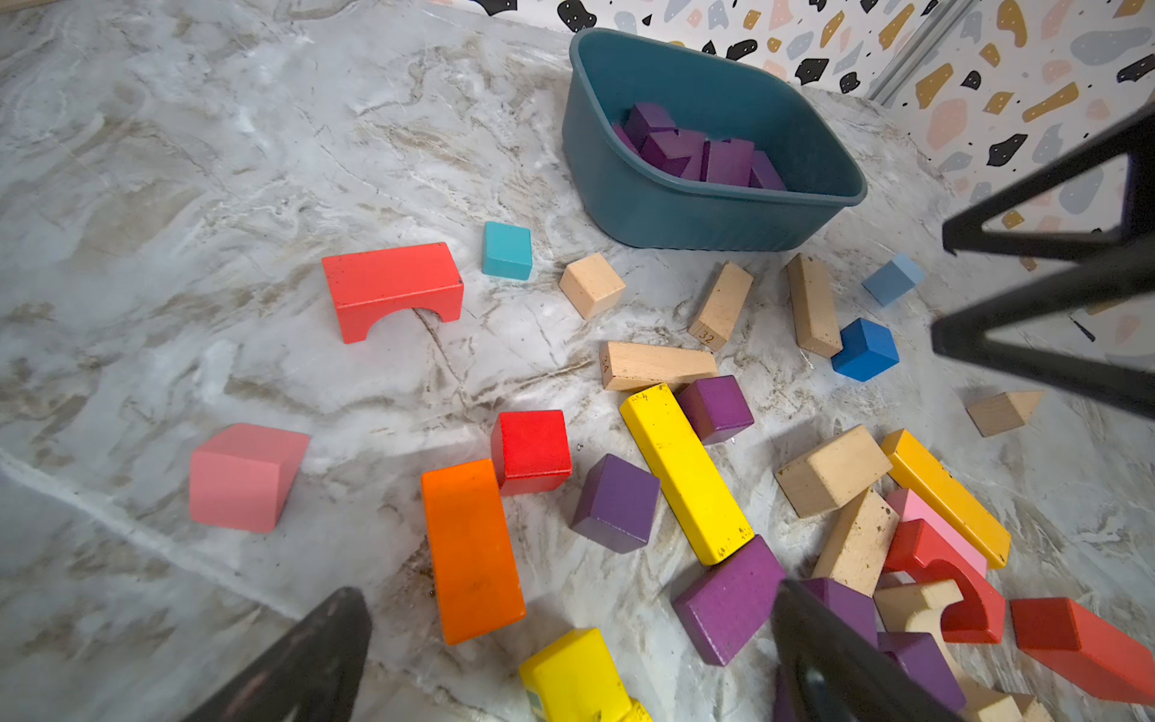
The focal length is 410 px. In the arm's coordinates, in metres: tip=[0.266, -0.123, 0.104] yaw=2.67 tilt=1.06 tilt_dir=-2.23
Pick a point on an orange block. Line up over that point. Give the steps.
Orange block: pixel (468, 549)
Going straight down, the gripper lands at: (518, 617)
Error right in the image ~ -0.020 m
Error up in the image ~ 0.020 m
Image right, in the arm's axes = (cos(yaw), sin(yaw)) = (cos(2.67), sin(2.67)) = (-0.891, 0.454)
Image up, in the arm's axes = (-sin(yaw), cos(yaw)) = (-0.454, -0.891)
Move = error right * image right + error up * image up = -0.020 * (-0.891, 0.454) + 0.020 * (-0.454, -0.891) = (0.009, -0.027) m
New position = tip + move = (0.266, -0.123) + (0.009, -0.027) = (0.275, -0.150) m
Distance to move = sqrt(0.009**2 + (-0.027)**2) = 0.028 m
Lined up to begin with (within 0.02 m)? 0.028 >= 0.02, so no
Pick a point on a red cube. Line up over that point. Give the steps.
Red cube: pixel (531, 450)
Going straight down, the gripper lands at: (518, 617)
Error right in the image ~ 0.002 m
Error up in the image ~ 0.059 m
Image right, in the arm's axes = (cos(yaw), sin(yaw)) = (cos(2.67), sin(2.67)) = (-0.891, 0.454)
Image up, in the arm's axes = (-sin(yaw), cos(yaw)) = (-0.454, -0.891)
Move = error right * image right + error up * image up = 0.002 * (-0.891, 0.454) + 0.059 * (-0.454, -0.891) = (-0.029, -0.052) m
New position = tip + move = (0.266, -0.123) + (-0.029, -0.052) = (0.237, -0.175) m
Distance to move = sqrt((-0.029)**2 + (-0.052)**2) = 0.060 m
Lined up to begin with (within 0.02 m)? 0.060 >= 0.02, so no
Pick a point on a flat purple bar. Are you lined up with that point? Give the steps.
Flat purple bar: pixel (728, 600)
Going straight down, the gripper lands at: (518, 617)
Error right in the image ~ 0.102 m
Error up in the image ~ 0.008 m
Image right, in the arm's axes = (cos(yaw), sin(yaw)) = (cos(2.67), sin(2.67)) = (-0.891, 0.454)
Image up, in the arm's axes = (-sin(yaw), cos(yaw)) = (-0.454, -0.891)
Move = error right * image right + error up * image up = 0.102 * (-0.891, 0.454) + 0.008 * (-0.454, -0.891) = (-0.095, 0.039) m
New position = tip + move = (0.266, -0.123) + (-0.095, 0.039) = (0.171, -0.084) m
Distance to move = sqrt((-0.095)**2 + 0.039**2) = 0.103 m
Lined up (within 0.02 m)? 0.103 >= 0.02, so no
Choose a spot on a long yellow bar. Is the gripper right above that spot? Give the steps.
Long yellow bar: pixel (684, 476)
Going straight down, the gripper lands at: (518, 617)
Error right in the image ~ 0.086 m
Error up in the image ~ 0.061 m
Image right, in the arm's axes = (cos(yaw), sin(yaw)) = (cos(2.67), sin(2.67)) = (-0.891, 0.454)
Image up, in the arm's axes = (-sin(yaw), cos(yaw)) = (-0.454, -0.891)
Move = error right * image right + error up * image up = 0.086 * (-0.891, 0.454) + 0.061 * (-0.454, -0.891) = (-0.104, -0.015) m
New position = tip + move = (0.266, -0.123) + (-0.104, -0.015) = (0.162, -0.138) m
Distance to move = sqrt((-0.104)**2 + (-0.015)**2) = 0.105 m
Lined up (within 0.02 m)? 0.105 >= 0.02, so no
